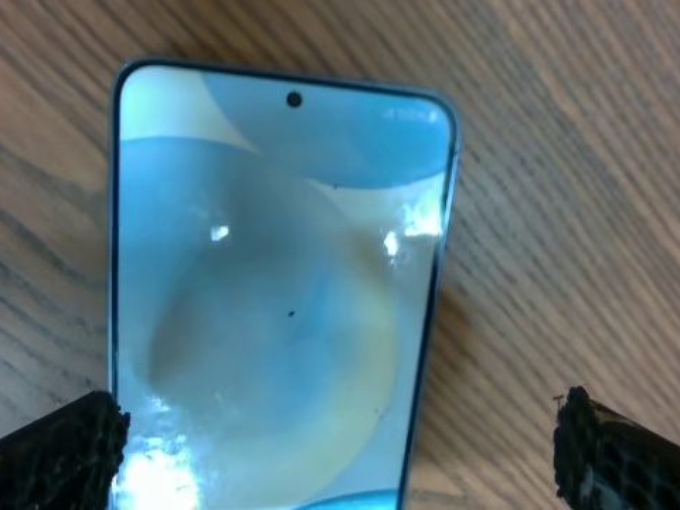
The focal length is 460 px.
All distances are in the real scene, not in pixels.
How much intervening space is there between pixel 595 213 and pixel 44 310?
145 mm

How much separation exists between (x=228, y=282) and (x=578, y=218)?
0.094 metres

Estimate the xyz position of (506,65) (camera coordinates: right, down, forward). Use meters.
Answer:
(0.042, -0.047, 0.114)

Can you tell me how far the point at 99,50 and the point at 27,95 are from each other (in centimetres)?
1.9

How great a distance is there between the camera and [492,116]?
11.6cm

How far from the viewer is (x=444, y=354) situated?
0.128 metres

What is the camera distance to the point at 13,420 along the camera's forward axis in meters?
0.117

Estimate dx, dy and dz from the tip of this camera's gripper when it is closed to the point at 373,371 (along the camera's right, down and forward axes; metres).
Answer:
(0.008, -0.005, 0.019)

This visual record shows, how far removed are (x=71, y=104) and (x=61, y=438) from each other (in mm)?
72

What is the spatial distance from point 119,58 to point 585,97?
0.114m

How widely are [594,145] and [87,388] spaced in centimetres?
14.7

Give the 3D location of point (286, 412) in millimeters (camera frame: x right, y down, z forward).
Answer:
(-13, 39, 114)

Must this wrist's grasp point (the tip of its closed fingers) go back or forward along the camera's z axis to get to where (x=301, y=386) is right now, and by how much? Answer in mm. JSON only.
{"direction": "forward", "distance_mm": 18}

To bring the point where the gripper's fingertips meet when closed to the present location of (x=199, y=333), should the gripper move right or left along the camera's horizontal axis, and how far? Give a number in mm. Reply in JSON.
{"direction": "left", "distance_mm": 33}

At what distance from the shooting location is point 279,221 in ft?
0.341

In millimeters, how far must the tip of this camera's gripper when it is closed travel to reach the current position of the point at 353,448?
28

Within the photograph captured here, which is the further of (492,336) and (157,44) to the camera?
(492,336)

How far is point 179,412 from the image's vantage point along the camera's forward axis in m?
0.111

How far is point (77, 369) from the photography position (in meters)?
0.116

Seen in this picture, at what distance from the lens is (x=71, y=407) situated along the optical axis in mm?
83

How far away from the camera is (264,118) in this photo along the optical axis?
9.9cm

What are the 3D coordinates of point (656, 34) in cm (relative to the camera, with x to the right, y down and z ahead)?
(8.2, -5.7, 11.7)

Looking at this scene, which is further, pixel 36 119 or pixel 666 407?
pixel 666 407

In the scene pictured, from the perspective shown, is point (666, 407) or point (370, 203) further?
point (666, 407)

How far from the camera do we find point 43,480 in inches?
2.89
